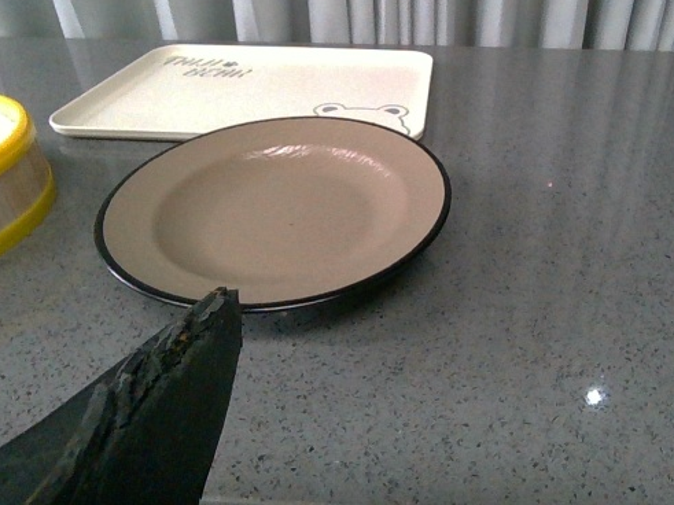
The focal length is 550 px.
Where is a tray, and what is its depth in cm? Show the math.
Position in the image: (247, 87)
Edges: (85, 92), (428, 92)
Size in pixels = 428 - 85 = 343 px
Actual size: about 37.5 cm
Depth = focal length * actual size / size in pixels = 550 * 37.5 / 343 = 60.1 cm
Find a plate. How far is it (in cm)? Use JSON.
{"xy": [276, 210], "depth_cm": 38.5}
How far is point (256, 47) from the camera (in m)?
0.748
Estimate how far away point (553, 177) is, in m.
0.468
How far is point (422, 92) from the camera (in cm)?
61.6
